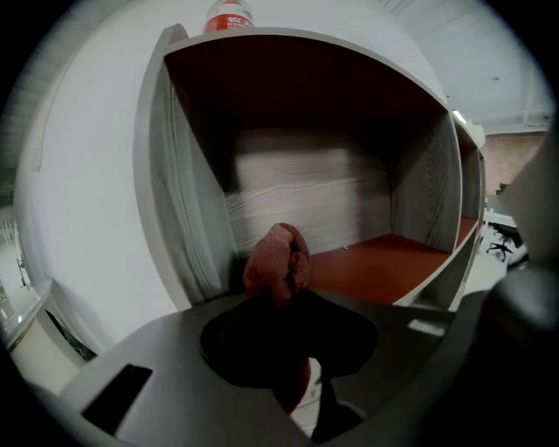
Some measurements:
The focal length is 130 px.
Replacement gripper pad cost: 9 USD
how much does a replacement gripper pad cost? 9 USD
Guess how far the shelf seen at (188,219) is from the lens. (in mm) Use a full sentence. The range from the camera to the shelf seen at (188,219) is 77mm.
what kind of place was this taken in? It's an indoor room with white walls and a wood-grain shelving unit.
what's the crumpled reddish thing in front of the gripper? It looks like a wadded piece of red cloth.
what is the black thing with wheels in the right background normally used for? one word Sitting
